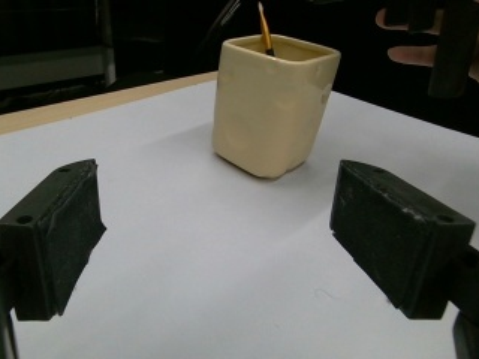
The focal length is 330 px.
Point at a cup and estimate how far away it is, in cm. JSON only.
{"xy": [273, 89], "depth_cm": 24.9}
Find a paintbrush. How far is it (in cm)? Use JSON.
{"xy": [265, 36], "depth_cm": 30.6}
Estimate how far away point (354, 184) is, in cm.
9.6
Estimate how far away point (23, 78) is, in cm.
148.7
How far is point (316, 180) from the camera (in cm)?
31.0
